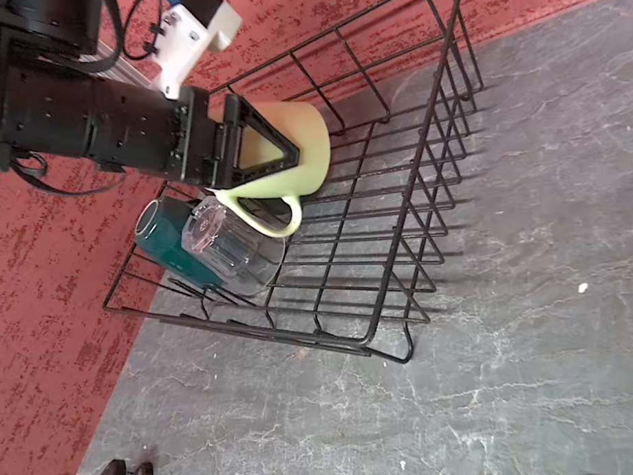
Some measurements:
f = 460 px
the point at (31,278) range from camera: 72.8 centimeters.
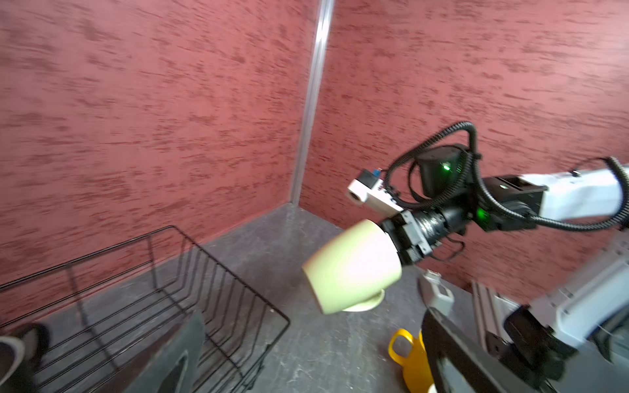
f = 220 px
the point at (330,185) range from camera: 93.3 centimeters.
